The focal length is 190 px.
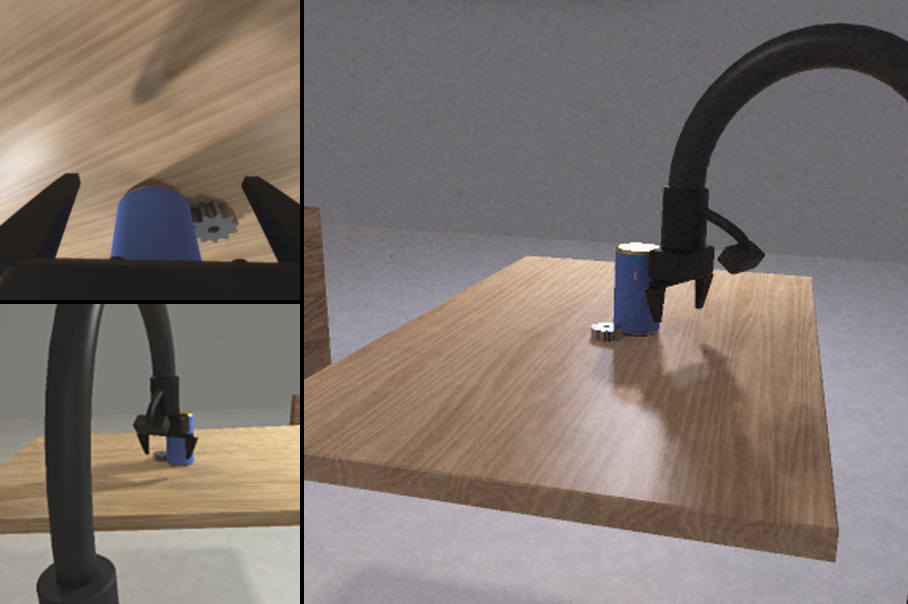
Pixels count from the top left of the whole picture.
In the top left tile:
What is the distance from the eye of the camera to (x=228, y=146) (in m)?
0.143

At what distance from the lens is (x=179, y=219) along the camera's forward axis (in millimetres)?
139

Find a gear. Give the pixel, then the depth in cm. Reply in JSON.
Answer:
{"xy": [214, 218], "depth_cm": 16.7}

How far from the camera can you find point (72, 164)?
150 mm

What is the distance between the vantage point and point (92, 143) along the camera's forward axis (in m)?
0.139

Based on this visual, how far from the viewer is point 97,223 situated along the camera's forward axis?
0.639 ft

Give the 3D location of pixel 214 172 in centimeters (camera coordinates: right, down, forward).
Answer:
(5.2, 1.8, 15.8)

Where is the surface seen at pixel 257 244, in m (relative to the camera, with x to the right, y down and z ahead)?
(0.119, 0.105, 0.220)

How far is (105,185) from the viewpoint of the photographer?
0.164m

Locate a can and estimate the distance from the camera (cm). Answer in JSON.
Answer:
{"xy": [154, 226], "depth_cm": 12.9}

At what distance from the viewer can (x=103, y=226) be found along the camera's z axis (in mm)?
197

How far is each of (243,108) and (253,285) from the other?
10.6 cm

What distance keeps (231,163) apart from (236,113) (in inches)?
1.67

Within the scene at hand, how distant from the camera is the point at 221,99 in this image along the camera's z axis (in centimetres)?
12.3

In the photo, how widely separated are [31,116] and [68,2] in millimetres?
71
